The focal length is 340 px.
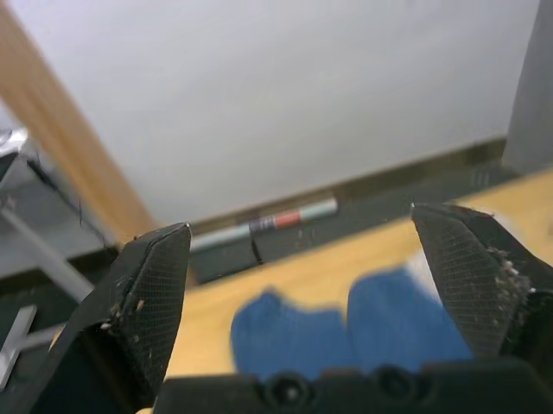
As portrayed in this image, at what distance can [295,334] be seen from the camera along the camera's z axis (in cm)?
28.7

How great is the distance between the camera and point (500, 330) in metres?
0.067

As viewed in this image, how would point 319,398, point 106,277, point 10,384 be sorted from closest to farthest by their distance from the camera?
point 319,398, point 106,277, point 10,384

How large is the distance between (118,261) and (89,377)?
0.024 metres

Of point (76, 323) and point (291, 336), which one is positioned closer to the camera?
point (76, 323)

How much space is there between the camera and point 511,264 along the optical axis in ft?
0.217

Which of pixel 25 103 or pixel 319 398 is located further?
pixel 25 103

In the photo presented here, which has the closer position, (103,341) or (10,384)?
(103,341)

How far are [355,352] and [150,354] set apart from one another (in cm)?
22.7

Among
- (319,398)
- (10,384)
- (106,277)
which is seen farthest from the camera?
(10,384)

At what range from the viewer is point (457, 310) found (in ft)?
0.274

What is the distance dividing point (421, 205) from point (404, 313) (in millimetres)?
197

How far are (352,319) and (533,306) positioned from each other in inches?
9.26

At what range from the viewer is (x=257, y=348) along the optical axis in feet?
0.935

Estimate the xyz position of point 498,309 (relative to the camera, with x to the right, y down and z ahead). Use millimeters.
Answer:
(43, 21, 67)

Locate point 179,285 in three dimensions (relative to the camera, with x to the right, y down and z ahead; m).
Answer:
(-0.028, 0.022, 0.093)

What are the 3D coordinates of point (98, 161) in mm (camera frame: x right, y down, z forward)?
(-156, -36, 288)

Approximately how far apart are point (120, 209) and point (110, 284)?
0.265 metres

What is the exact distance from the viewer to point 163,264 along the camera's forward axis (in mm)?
82

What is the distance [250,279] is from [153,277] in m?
0.277

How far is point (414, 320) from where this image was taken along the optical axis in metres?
0.265

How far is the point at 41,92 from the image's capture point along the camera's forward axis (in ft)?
0.796

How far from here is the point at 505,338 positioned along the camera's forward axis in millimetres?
66
